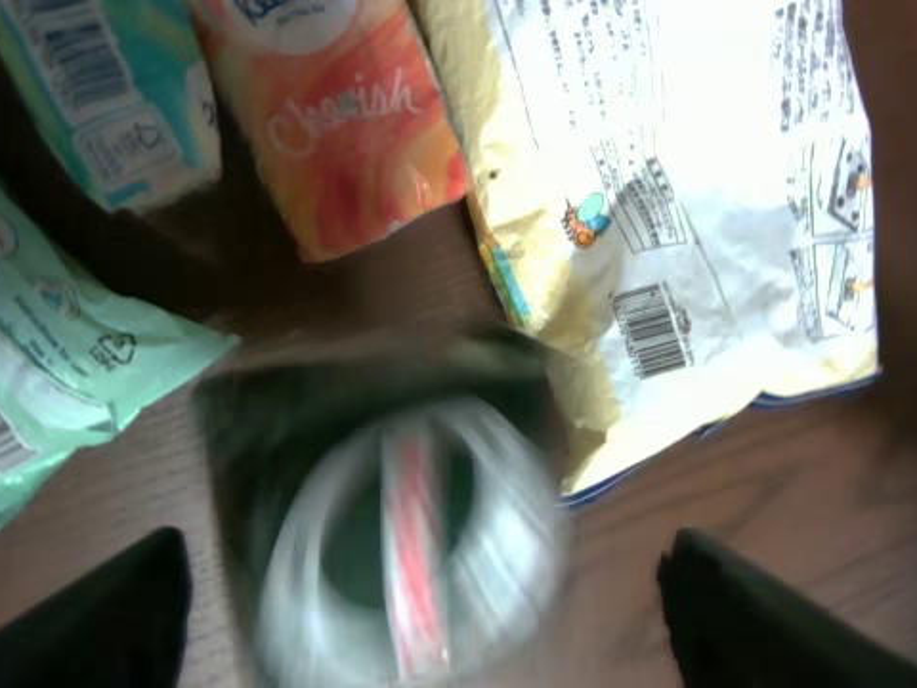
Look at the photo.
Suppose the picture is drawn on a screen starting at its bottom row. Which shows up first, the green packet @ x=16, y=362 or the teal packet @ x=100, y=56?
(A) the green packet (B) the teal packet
(A) the green packet
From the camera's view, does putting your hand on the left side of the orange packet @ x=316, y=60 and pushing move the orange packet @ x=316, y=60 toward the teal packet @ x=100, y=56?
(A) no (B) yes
(A) no
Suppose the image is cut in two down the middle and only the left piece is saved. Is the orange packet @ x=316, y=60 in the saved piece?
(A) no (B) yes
(B) yes
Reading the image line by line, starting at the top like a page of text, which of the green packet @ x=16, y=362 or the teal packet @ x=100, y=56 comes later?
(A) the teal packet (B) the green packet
(B) the green packet
